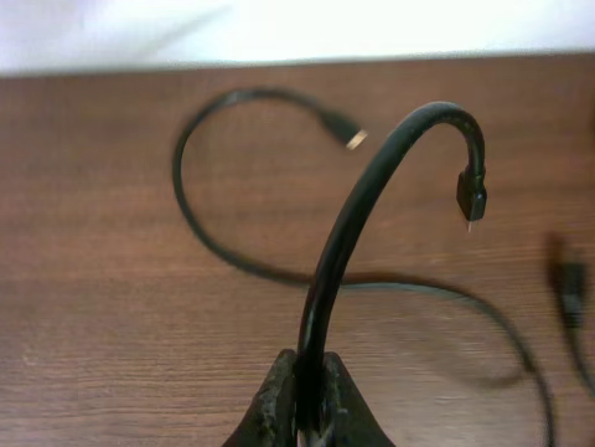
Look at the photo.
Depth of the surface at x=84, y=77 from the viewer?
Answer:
From the lens, the surface at x=84, y=77 is about 30.0 cm away.
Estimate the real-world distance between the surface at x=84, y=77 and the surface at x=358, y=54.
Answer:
Measured in 3D, the distance from the surface at x=84, y=77 to the surface at x=358, y=54 is 20.2 cm.
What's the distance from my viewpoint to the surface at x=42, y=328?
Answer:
The distance between the lens and the surface at x=42, y=328 is 27.7 cm.
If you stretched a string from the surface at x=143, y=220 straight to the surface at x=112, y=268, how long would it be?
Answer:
The Euclidean distance from the surface at x=143, y=220 to the surface at x=112, y=268 measures 3.9 cm.
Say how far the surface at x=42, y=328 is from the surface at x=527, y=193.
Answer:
The actual distance between the surface at x=42, y=328 and the surface at x=527, y=193 is close to 34.5 cm.
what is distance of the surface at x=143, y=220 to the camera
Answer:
The distance between the lens and the surface at x=143, y=220 is 28.3 cm.
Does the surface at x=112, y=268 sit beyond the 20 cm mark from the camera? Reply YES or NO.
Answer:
YES.
